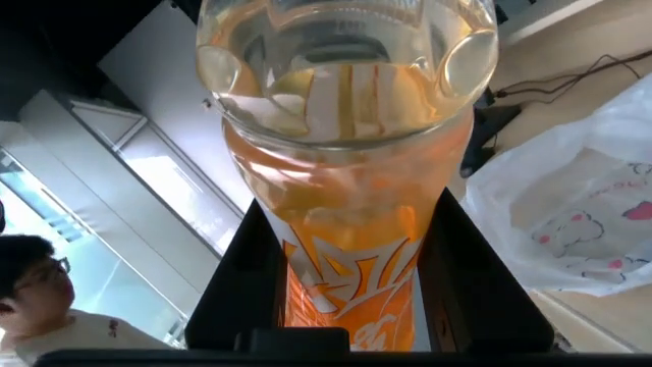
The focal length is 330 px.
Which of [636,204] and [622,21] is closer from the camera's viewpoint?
[636,204]

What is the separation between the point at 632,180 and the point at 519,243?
0.492 ft

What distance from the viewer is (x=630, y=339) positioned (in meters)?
0.274

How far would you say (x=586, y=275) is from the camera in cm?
32.2

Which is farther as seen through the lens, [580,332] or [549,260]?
[549,260]

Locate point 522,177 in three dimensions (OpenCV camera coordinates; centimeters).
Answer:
(31.5, -1.7, 51.5)

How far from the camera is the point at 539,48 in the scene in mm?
790

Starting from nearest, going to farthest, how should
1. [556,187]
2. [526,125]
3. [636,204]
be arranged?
1. [636,204]
2. [556,187]
3. [526,125]

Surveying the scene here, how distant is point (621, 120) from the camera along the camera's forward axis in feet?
1.439

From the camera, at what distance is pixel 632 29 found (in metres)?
0.588

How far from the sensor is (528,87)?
2.856 feet

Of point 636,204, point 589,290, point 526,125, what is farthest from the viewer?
point 526,125

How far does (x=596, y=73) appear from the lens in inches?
25.76

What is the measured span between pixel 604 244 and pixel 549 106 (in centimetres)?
44.9

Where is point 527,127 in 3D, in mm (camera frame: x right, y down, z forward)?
(444, -132, 706)

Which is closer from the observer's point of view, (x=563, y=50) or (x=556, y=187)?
(x=556, y=187)

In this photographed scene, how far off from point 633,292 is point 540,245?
13.7 centimetres

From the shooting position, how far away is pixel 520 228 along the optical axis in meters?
0.480

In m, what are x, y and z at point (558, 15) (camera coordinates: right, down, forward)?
(0.443, -0.325, 0.605)

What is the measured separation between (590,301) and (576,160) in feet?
0.857

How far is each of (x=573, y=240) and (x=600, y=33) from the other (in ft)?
1.649

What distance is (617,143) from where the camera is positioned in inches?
17.58

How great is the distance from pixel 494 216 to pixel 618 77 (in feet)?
1.265
